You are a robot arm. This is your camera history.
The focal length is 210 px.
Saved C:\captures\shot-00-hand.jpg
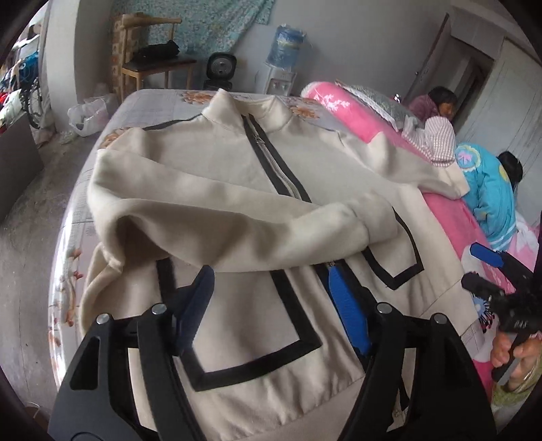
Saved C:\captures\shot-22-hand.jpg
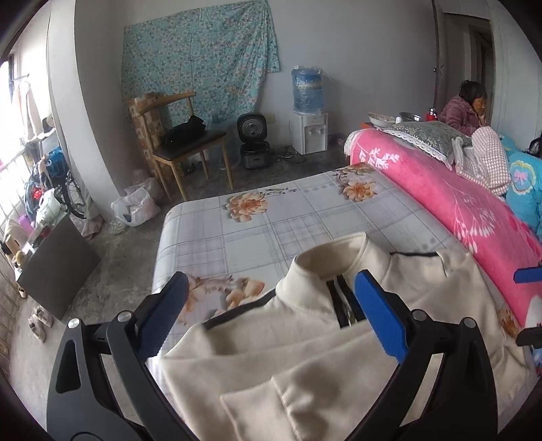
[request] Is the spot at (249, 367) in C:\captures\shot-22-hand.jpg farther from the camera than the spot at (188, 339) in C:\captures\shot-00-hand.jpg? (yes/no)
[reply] yes
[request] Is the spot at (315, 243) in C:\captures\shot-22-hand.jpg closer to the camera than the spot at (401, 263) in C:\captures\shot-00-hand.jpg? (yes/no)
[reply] no
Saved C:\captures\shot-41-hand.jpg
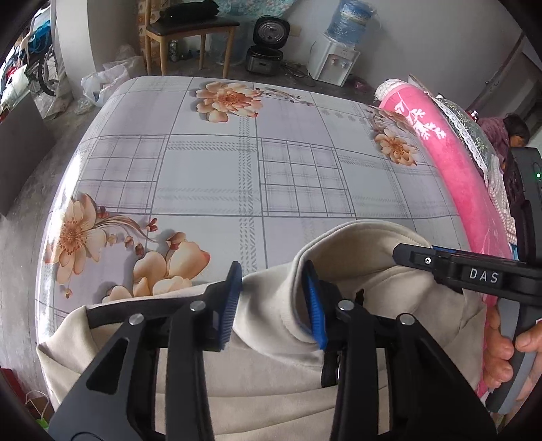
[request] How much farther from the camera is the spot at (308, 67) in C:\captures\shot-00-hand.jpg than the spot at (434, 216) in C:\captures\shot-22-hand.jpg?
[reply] 1269 mm
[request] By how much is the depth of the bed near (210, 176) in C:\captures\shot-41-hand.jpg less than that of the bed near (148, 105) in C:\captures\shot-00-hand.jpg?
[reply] 153 mm
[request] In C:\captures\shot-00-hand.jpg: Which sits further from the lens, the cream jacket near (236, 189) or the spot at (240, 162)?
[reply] the spot at (240, 162)
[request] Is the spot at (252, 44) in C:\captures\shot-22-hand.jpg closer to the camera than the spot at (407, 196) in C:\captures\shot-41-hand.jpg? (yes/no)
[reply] no
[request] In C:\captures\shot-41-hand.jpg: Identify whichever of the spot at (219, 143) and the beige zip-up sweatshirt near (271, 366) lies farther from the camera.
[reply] the spot at (219, 143)
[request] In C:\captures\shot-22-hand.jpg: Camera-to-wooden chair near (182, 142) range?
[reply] approx. 1121 mm
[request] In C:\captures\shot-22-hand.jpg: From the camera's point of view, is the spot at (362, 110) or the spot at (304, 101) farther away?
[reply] the spot at (362, 110)
